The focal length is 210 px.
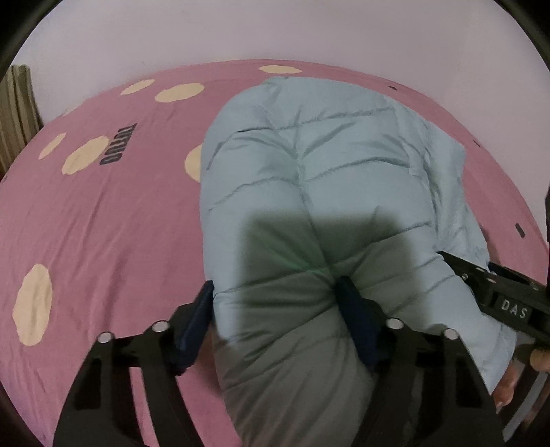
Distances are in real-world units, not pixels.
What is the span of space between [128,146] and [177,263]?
216 mm

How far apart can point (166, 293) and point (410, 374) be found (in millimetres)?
157

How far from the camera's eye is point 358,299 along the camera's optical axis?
86 millimetres

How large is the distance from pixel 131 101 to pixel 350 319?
55.0cm

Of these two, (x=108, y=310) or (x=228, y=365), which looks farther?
(x=108, y=310)

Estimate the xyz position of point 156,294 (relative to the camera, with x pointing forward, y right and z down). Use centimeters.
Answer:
(13.8, -9.2, 4.8)

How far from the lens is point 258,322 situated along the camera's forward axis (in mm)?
84

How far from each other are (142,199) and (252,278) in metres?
0.168

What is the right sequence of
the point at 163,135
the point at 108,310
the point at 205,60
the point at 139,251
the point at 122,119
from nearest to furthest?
the point at 108,310
the point at 139,251
the point at 163,135
the point at 122,119
the point at 205,60

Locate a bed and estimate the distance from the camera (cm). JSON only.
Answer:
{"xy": [103, 224], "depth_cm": 16.4}

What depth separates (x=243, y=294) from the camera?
89mm

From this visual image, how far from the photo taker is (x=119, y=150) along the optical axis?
0.746 feet

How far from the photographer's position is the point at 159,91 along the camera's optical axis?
0.342 metres

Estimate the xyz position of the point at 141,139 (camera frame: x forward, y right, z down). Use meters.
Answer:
(0.241, -0.198, -0.135)

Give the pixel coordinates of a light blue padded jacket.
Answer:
(309,165)

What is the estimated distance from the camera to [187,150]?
0.750ft

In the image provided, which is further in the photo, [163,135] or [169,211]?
[163,135]

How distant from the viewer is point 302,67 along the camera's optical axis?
18.50 inches

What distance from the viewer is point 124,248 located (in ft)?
0.506
